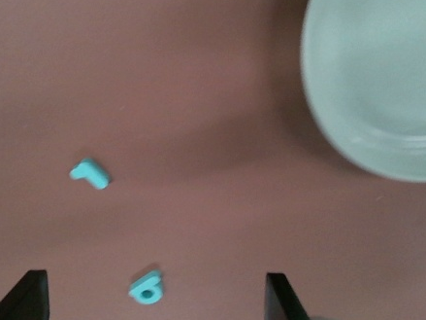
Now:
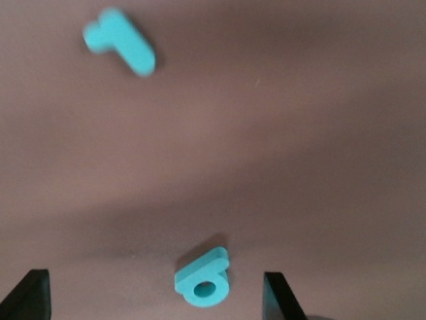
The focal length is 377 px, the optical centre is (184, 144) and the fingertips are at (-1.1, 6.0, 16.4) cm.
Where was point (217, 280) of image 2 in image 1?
[154, 289]
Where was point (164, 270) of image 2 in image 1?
[124, 282]
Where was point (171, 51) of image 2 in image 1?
[117, 174]
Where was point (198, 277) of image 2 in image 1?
[143, 286]
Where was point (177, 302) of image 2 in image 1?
[131, 301]
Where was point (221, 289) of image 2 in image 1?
[156, 294]
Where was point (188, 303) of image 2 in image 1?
[138, 302]
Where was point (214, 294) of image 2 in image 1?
[153, 297]
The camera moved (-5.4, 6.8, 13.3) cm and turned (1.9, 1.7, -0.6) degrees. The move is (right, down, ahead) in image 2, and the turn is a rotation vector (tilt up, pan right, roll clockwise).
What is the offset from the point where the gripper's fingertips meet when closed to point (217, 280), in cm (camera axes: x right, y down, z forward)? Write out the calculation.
Match in image 1: (154, 289)
Lens distortion: small
Corrected for the turn = (154, 289) rotated by (-1.9, -1.7, 0.6) degrees = (141, 304)
Parallax in x = 141 - 217 = -76 px
Pixels from centre = 141 - 184 = -43 px
Depth = (focal length * move right - pixels from centre * move ahead) / parallax = (377 * (-5.4) - (-43) * 13.3) / (-76) = (-2035.8 - (-571.9)) / (-76) = -1463.9 / (-76) = 19.3 cm
Right of the camera = (x - centre x) * depth / focal length = (217 - 184) * 19.3 / 377 = 1.7 cm
Down from the camera = (y - centre y) * depth / focal length = (280 - 144) * 19.3 / 377 = 7.0 cm
From the fingertips = (right, down, depth) - fingertips = (1.7, 7.0, 19.3) - (-1.1, 6.0, 16.4) = (2.8, 1.0, 2.9) cm
Between the fingers? no
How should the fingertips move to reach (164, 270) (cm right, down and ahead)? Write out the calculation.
Match in image 1: (124, 282)
Lens distortion: small
Corrected for the turn = (124, 282) rotated by (-1.9, -1.7, 0.6) degrees = (110, 296)
Parallax in x = 110 - 164 = -54 px
Pixels from centre = 110 - 184 = -74 px
Depth = (focal length * move right - pixels from centre * move ahead) / parallax = (377 * (-5.4) - (-74) * 13.3) / (-54) = (-2035.8 - (-984.2)) / (-54) = -1051.6 / (-54) = 19.5 cm
Right of the camera = (x - centre x) * depth / focal length = (164 - 184) * 19.5 / 377 = -1.0 cm
Down from the camera = (y - centre y) * depth / focal length = (270 - 144) * 19.5 / 377 = 6.5 cm
From the fingertips = (right, down, depth) - fingertips = (-1.0, 6.5, 19.5) - (-1.1, 6.0, 16.4) = (0.1, 0.5, 3.1) cm
Between the fingers? no
